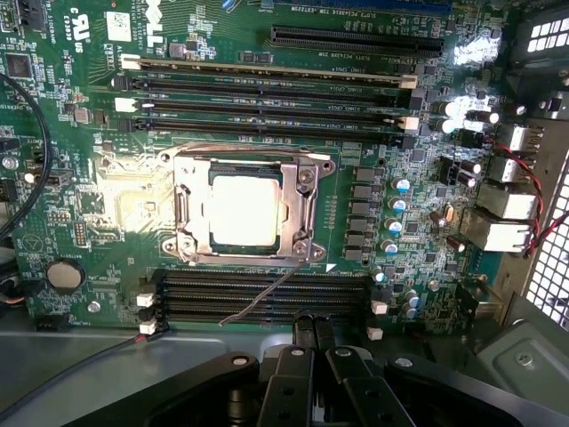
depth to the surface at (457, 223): 226 millimetres
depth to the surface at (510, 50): 192 millimetres
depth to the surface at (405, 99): 184 millimetres
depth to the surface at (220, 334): 242 millimetres
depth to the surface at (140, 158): 203 millimetres
